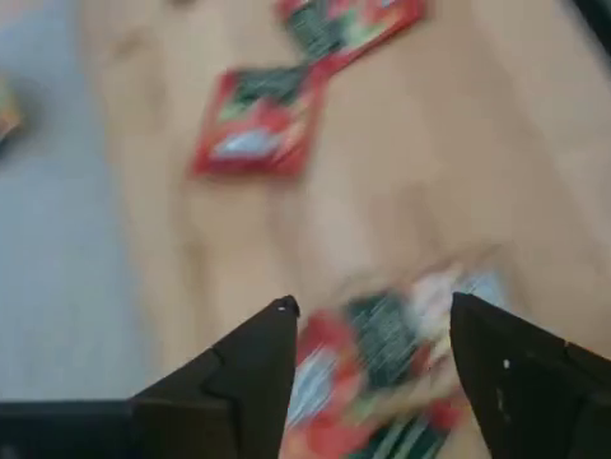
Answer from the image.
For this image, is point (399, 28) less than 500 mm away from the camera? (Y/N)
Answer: Y
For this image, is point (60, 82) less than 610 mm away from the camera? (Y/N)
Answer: Y
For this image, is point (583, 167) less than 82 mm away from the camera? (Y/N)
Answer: N
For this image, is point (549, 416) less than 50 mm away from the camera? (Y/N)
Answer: N
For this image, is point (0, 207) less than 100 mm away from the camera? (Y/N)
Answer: N
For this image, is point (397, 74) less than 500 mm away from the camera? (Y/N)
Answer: Y
